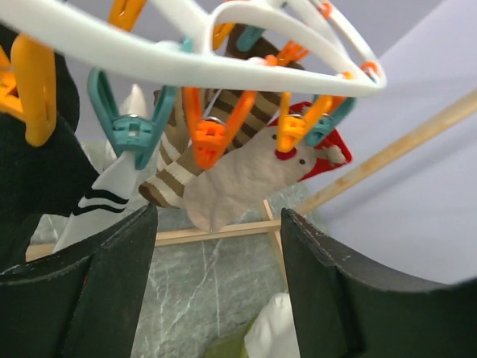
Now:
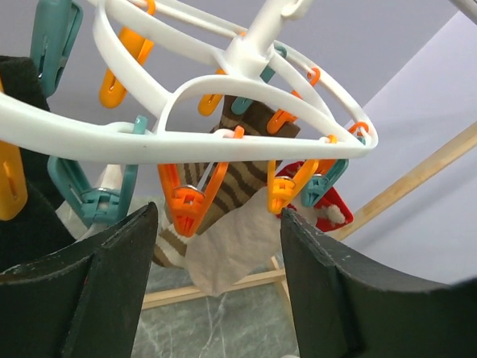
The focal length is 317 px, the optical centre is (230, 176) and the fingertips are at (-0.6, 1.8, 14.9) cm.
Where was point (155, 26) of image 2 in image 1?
out of view
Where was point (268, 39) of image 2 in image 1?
out of view
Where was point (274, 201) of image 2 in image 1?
[284, 140]
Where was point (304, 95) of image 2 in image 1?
[318, 30]
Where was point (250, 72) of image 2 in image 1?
[273, 0]
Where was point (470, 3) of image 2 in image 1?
out of view
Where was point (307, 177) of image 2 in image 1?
[318, 115]
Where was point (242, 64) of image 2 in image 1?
out of view
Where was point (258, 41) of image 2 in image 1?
out of view
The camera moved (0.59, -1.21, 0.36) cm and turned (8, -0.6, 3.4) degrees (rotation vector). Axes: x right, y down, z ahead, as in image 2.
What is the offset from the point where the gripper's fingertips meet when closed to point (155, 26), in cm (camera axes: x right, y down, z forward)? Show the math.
In image 1: out of view, so can't triangulate
Depth by eye ~ 15.8 cm
Right of the camera = (x - centre x) * depth / focal length = (155 - 230) * 15.8 / 317 = -3.7 cm
Down from the camera = (y - centre y) * depth / focal length = (26 - 176) * 15.8 / 317 = -7.5 cm
From the fingertips = (right, down, depth) - fingertips = (-3.7, -7.5, 15.8) - (-0.6, 1.8, 14.9) = (-3.1, -9.3, 0.9) cm
Between the fingers? no
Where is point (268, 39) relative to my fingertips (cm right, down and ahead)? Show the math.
In image 1: out of view, so can't triangulate
Depth by eye ~ 16.8 cm
Right of the camera = (x - centre x) * depth / focal length = (268 - 230) * 16.8 / 317 = 2.0 cm
Down from the camera = (y - centre y) * depth / focal length = (39 - 176) * 16.8 / 317 = -7.3 cm
From the fingertips = (right, down, depth) - fingertips = (2.0, -7.3, 16.8) - (-0.6, 1.8, 14.9) = (2.6, -9.1, 1.9) cm
Between the fingers? no
